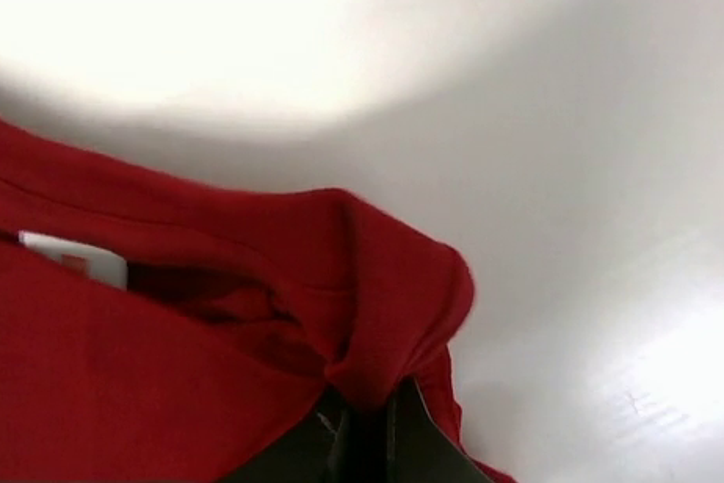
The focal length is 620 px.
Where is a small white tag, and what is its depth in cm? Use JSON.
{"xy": [71, 257], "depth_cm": 14.9}
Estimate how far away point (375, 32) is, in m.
0.148
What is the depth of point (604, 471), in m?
0.174
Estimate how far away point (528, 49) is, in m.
0.150
